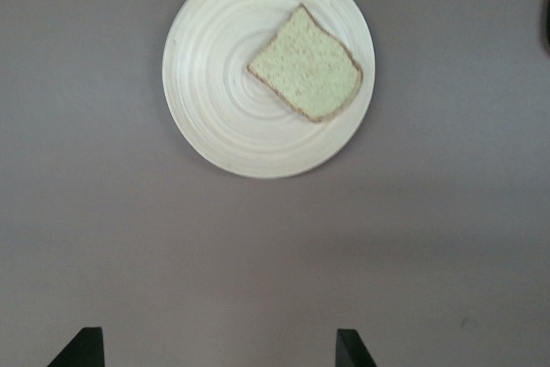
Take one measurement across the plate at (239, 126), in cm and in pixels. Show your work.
Actual size ≈ 30.2 cm
Edges: (163, 68), (374, 68)
Apparent size = 374 - 163 = 211 px
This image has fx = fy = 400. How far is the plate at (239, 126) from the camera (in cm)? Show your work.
Depth = focal length · actual size / apparent size = 400 · 30.2 / 211 = 57.3 cm
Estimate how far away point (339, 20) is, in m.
0.552
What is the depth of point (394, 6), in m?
0.573
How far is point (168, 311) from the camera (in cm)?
67.8
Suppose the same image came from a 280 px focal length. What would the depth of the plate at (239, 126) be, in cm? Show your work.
Depth = focal length · actual size / apparent size = 280 · 30.2 / 211 = 40.1 cm
